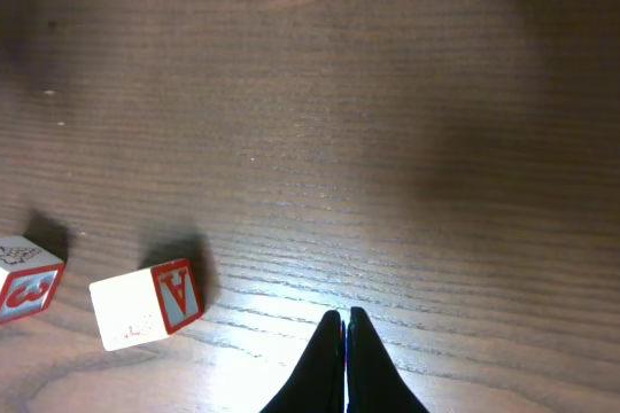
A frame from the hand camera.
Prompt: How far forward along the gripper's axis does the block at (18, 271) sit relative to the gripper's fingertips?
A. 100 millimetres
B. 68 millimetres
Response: B

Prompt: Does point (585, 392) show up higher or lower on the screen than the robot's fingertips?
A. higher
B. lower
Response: B

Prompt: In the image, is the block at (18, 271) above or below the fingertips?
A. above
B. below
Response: A

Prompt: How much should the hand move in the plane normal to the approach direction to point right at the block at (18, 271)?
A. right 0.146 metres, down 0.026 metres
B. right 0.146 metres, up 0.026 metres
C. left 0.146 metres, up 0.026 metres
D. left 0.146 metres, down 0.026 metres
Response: D

